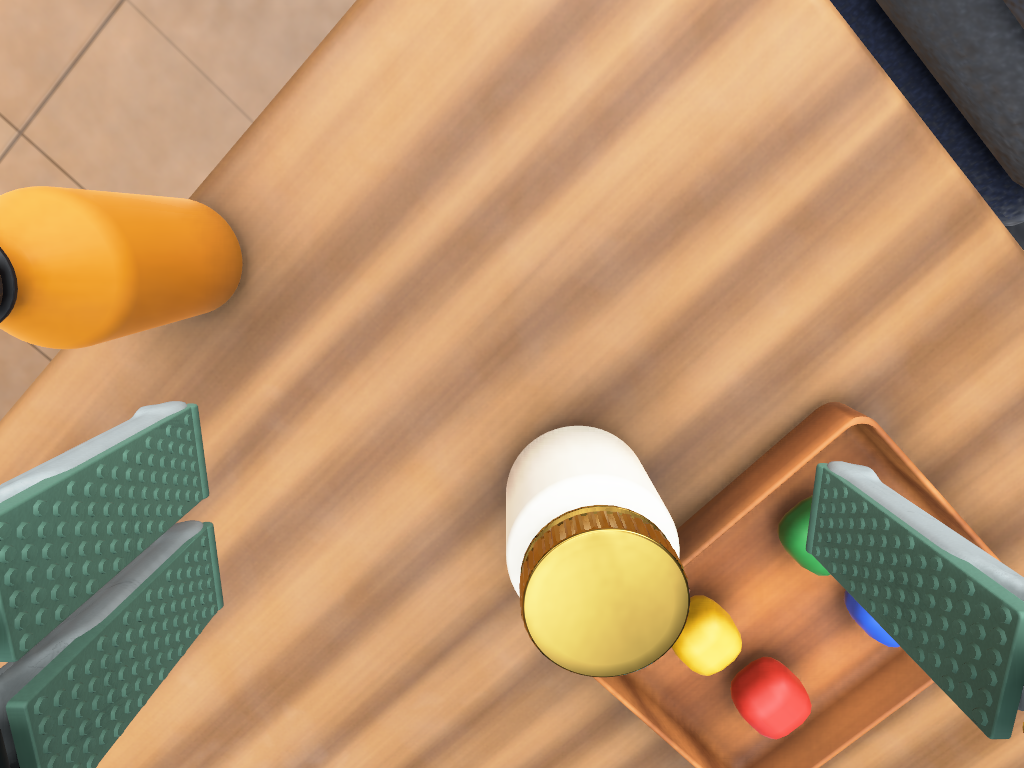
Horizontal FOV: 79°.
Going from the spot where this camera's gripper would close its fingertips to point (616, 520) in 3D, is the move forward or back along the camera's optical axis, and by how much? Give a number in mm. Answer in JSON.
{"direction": "forward", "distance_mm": 46}

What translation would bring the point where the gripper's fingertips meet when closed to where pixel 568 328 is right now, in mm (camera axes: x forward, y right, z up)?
(125, 27, 60)

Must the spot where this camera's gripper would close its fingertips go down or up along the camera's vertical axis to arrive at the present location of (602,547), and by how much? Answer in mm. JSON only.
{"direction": "down", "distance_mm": 22}

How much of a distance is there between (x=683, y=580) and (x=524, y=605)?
0.06m

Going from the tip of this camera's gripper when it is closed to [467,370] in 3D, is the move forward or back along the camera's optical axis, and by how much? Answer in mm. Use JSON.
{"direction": "forward", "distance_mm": 129}

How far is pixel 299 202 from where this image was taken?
0.925 ft

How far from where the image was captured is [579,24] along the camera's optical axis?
26.6 centimetres

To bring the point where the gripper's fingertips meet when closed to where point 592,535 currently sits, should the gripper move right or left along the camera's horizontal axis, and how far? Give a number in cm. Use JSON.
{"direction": "right", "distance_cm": 2.7}

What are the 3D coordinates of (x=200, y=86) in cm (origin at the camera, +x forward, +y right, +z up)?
(100.4, -50.0, 47.7)

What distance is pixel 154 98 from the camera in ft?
3.31

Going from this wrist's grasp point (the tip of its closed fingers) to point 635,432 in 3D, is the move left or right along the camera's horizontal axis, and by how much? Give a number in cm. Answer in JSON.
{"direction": "right", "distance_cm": 6.1}

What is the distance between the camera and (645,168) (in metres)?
0.28

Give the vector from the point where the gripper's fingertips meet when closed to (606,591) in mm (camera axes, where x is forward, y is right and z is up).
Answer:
(45, 33, -38)

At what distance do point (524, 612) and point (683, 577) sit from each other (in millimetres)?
56

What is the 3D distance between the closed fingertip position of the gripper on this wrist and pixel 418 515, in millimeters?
158

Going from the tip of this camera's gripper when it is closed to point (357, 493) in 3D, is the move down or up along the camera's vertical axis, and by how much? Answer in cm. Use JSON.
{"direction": "down", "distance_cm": 2.1}

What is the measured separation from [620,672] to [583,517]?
0.190ft

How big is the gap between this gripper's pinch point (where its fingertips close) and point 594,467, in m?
0.09

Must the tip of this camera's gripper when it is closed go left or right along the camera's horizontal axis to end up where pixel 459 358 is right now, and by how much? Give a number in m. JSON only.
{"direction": "left", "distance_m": 0.025}

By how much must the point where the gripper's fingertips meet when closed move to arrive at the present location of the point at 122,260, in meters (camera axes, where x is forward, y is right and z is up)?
(0.025, -0.123, 0.073)
